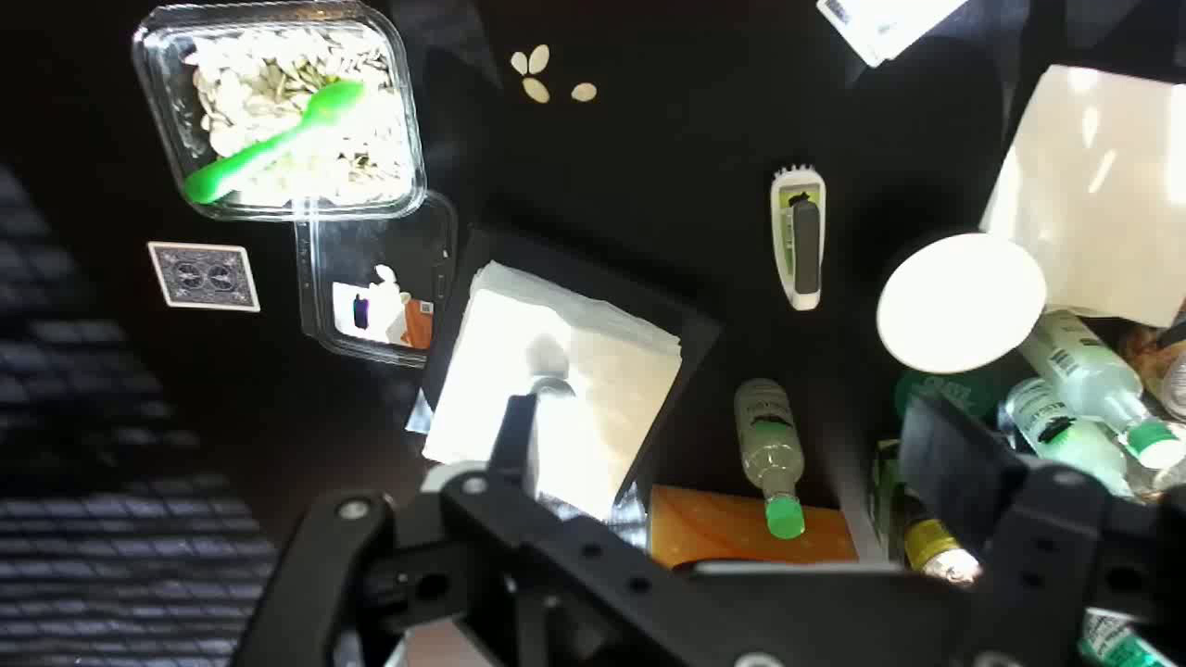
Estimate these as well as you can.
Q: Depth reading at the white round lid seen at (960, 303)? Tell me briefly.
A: It's 19.3 in away.
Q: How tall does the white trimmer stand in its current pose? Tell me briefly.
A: Its top is 2.6 in up.
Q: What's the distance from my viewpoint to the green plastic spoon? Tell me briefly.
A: About 19.9 in.
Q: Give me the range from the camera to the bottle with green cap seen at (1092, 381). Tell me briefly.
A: The depth is 19.2 in.
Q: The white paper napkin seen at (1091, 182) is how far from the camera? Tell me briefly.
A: That's 19.8 in.
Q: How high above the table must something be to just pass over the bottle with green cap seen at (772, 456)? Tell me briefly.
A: Its top is 5.0 in up.
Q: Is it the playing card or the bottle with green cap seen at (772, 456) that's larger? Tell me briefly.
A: Probably the bottle with green cap.
